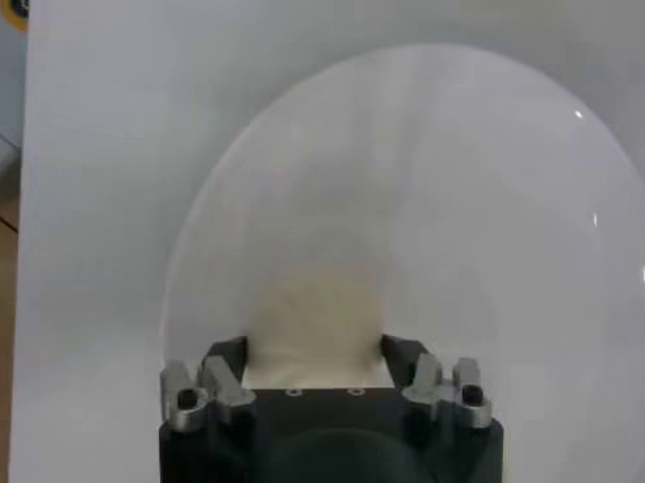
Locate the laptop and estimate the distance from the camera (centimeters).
No laptop in view

In this photo, does pixel (285,97) lie less than 39 centimetres from the point the shot was taken from?
Yep

